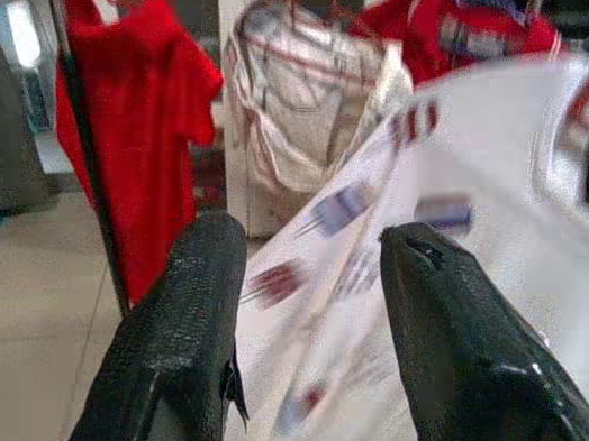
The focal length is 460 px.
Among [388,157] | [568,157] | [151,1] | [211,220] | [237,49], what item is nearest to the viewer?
[211,220]

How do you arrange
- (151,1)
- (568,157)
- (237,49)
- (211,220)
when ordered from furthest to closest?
(237,49) → (151,1) → (568,157) → (211,220)

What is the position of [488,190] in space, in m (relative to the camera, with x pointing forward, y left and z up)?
(0.273, -0.115, 0.018)

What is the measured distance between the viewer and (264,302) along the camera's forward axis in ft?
1.04

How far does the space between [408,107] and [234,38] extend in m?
0.49

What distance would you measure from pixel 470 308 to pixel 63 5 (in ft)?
2.26

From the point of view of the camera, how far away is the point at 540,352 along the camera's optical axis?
6.3cm

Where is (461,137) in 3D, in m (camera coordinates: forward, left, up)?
(0.291, -0.106, 0.053)

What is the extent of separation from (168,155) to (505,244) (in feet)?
1.64

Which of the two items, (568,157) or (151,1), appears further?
(151,1)

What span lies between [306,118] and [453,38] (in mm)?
255

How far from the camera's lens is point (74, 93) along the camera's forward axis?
646 millimetres

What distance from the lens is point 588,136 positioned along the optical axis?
0.814 ft

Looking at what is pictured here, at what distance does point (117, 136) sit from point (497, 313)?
0.72 m

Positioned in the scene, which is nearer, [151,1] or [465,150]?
[465,150]

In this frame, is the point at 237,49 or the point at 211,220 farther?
the point at 237,49

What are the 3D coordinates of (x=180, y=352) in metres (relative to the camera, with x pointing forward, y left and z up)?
(0.060, 0.015, -0.018)

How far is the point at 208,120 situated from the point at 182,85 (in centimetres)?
5.6

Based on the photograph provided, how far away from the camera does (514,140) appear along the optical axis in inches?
10.62

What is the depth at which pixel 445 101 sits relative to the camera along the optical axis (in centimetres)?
30.4

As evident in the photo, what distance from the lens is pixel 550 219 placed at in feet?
0.81

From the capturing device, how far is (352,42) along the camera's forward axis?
657mm

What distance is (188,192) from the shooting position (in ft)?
2.27
